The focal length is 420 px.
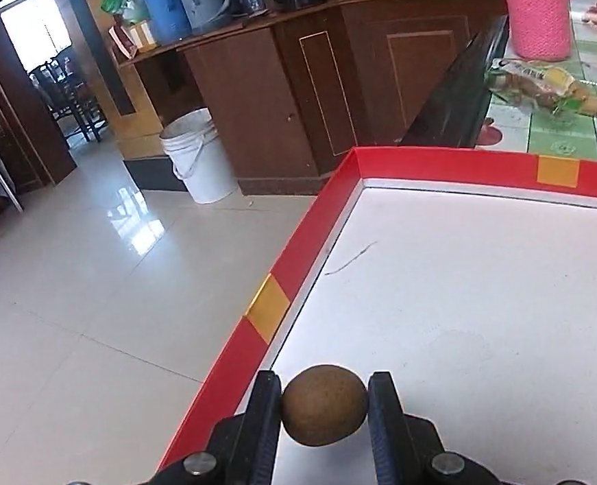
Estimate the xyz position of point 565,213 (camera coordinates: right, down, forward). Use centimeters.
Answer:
(14.8, -1.9, 20.1)

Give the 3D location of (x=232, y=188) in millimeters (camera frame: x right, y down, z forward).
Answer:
(-303, -247, 1921)

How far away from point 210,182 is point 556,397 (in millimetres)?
1842

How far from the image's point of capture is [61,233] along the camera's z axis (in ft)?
7.456

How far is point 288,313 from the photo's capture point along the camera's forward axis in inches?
7.50

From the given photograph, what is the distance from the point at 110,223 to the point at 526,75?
2182mm

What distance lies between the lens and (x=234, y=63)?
55.60 inches

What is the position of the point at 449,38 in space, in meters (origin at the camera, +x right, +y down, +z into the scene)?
(0.467, -0.660, 1.176)

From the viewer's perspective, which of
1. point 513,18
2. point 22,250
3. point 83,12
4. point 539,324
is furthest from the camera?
point 22,250

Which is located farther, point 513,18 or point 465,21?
point 465,21

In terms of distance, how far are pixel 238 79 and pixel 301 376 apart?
150.8cm

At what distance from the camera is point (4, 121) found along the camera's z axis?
2.812 meters

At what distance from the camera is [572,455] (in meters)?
0.112

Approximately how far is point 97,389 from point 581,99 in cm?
143.4

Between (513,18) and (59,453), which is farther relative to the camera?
(59,453)

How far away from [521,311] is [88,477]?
1.245 m

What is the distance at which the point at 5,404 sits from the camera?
50.75 inches

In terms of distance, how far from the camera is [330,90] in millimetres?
1446

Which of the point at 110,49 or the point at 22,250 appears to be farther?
the point at 22,250

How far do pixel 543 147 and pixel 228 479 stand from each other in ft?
1.011

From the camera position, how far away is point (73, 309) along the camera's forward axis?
1.623 m

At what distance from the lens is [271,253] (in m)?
1.497

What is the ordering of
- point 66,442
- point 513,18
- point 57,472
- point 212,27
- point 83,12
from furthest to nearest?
point 83,12, point 212,27, point 66,442, point 57,472, point 513,18
